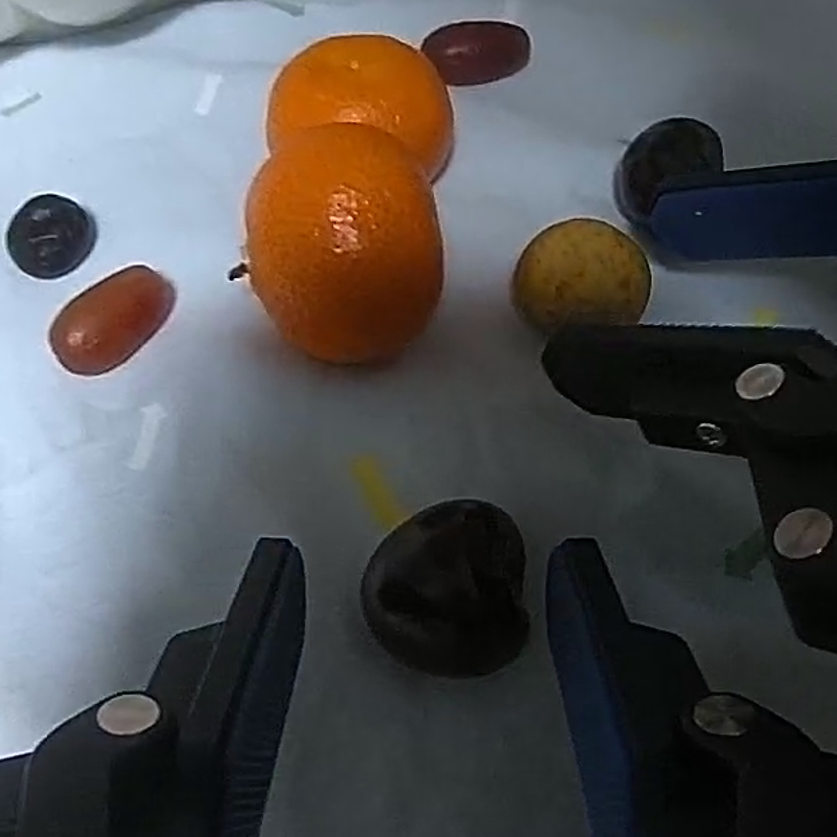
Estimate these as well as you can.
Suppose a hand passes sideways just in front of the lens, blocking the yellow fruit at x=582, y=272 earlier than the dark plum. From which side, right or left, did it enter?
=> right
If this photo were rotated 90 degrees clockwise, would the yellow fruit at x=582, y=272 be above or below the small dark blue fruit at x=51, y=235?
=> below
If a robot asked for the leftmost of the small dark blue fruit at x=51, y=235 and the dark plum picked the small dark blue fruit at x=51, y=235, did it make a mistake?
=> no
